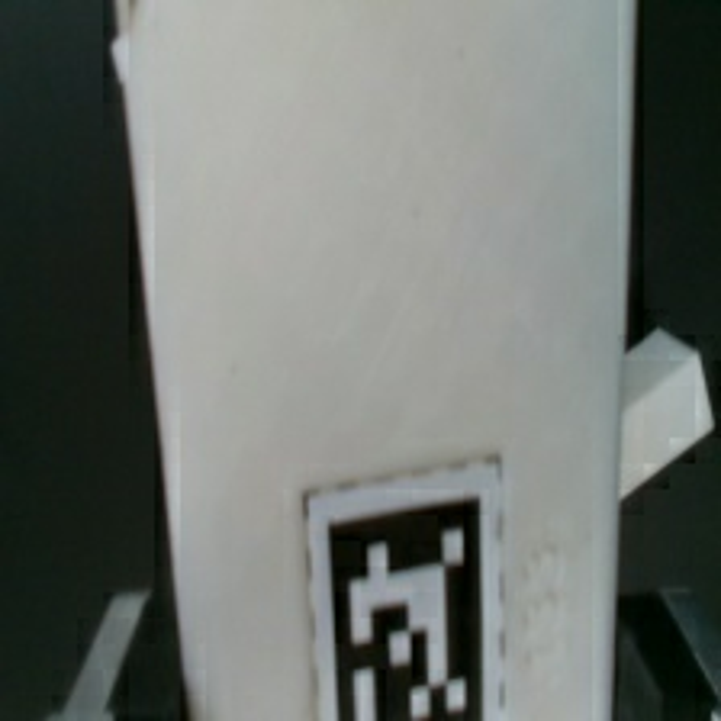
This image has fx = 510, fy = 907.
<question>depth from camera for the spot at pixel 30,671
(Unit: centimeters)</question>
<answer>25.3 centimeters</answer>
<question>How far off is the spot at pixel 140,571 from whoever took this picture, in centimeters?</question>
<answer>24.9 centimeters</answer>
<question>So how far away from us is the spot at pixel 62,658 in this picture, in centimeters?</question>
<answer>25.3 centimeters</answer>
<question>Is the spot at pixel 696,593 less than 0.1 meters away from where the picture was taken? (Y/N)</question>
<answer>N</answer>
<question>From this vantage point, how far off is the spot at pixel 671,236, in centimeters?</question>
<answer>23.1 centimeters</answer>
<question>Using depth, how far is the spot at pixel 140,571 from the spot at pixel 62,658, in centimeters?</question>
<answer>4.8 centimeters</answer>
